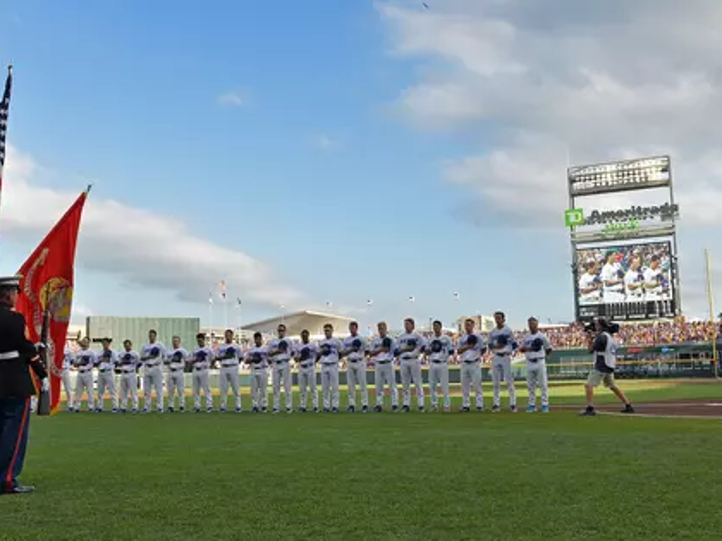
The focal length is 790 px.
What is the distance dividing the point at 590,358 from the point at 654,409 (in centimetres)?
3437

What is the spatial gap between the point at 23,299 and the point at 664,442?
8262 mm

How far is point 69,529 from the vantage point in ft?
17.3

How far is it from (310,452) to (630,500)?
4680 millimetres

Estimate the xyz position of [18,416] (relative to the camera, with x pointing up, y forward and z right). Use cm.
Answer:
(-134, 729, -313)

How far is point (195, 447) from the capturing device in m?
10.8

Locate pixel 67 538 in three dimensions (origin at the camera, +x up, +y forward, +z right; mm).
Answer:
(-1685, 5001, -1839)

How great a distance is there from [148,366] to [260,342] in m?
3.80

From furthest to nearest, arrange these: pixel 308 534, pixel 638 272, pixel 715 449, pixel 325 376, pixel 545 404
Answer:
pixel 638 272, pixel 325 376, pixel 545 404, pixel 715 449, pixel 308 534

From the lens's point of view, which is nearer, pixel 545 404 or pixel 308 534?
pixel 308 534

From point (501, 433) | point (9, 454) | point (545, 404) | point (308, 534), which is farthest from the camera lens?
point (545, 404)

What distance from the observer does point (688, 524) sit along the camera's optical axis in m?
4.96

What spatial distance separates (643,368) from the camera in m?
49.4

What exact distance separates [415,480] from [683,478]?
235 centimetres

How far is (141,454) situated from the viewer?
10075 mm

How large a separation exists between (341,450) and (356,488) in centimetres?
311

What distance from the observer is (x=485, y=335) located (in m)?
19.9

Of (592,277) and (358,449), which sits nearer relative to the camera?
(358,449)

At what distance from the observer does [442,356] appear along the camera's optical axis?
19150 millimetres

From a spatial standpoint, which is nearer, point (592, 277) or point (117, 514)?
point (117, 514)

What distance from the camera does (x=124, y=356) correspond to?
23.4 meters

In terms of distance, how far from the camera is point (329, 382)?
20.5 meters

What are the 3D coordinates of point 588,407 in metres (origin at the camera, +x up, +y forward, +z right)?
(-2.71, 15.37, 4.49)
